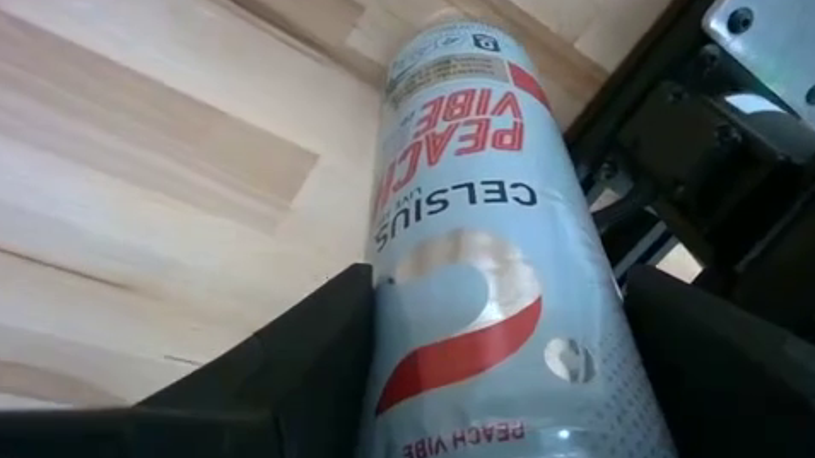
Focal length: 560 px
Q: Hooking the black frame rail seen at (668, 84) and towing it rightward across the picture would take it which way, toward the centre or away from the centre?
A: away from the centre
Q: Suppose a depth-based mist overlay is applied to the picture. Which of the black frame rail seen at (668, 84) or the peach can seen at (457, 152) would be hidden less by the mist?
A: the peach can
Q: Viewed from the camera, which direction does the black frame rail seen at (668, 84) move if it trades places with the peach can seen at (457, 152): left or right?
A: left
